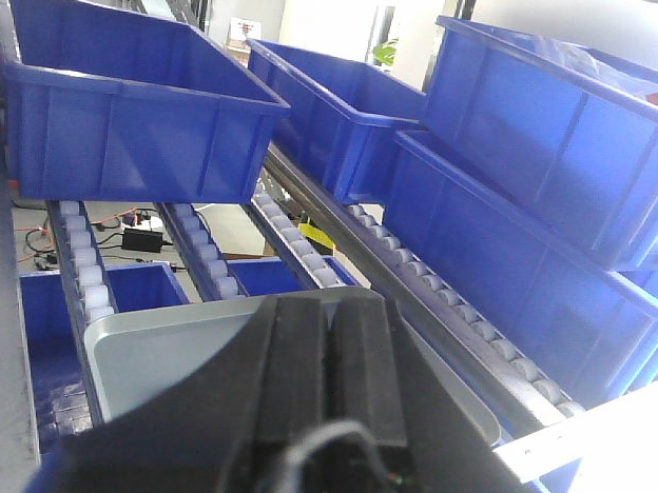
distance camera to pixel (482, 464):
6.9 cm
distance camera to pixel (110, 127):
64.1 cm
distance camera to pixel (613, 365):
60.8 cm
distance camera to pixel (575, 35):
106.7 cm
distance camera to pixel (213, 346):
50.9 cm
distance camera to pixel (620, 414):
61.5 cm
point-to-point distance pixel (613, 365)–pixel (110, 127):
65.8 cm
